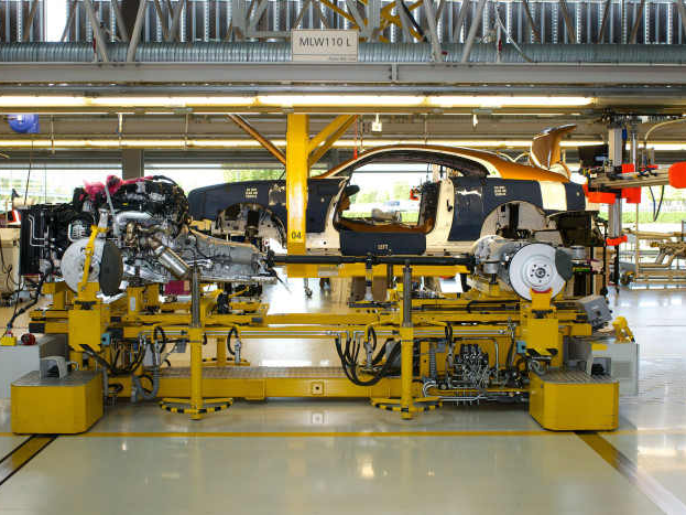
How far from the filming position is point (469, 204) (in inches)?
320

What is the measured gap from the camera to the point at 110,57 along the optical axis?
6.44 m

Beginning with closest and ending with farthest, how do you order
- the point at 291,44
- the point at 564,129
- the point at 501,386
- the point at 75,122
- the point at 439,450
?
the point at 439,450 < the point at 501,386 < the point at 291,44 < the point at 564,129 < the point at 75,122

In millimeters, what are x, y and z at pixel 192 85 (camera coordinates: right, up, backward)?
(-1512, 1721, -6660)

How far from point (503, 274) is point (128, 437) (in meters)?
3.17

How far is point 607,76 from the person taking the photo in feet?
22.0

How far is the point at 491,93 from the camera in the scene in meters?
6.76

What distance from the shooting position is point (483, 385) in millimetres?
5143

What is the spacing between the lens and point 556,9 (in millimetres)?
12932

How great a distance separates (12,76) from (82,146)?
749 cm

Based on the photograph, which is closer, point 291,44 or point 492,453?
point 492,453

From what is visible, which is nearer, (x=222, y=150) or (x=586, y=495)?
(x=586, y=495)

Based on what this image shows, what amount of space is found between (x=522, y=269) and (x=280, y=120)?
8.81 meters

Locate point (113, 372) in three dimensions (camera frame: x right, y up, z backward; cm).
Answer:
(-182, -91, -528)

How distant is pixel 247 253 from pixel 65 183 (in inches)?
599

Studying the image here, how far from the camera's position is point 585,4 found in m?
12.7

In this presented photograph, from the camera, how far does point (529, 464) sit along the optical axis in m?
4.14

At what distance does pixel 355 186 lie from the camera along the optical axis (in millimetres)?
8317

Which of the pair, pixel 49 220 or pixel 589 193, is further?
pixel 589 193

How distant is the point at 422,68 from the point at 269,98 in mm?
1560

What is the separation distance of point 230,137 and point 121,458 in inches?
366

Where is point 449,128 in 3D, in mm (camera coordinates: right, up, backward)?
(2041, 2464, -12807)

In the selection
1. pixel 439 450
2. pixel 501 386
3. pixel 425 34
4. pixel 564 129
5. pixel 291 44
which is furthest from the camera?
pixel 564 129
